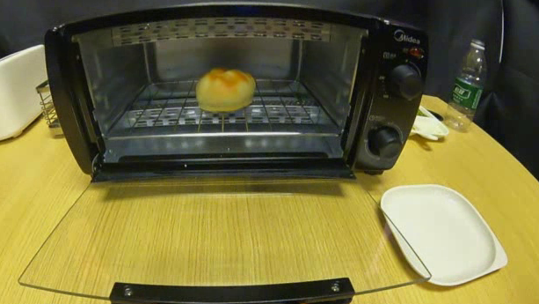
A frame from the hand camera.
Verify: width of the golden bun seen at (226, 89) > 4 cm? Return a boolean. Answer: true
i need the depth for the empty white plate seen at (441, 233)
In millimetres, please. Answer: 209 mm
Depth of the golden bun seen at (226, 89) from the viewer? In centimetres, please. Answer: 27.2 cm
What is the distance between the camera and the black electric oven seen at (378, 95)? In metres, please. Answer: 0.197 m
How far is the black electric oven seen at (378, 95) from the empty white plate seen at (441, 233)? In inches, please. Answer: 6.1 in
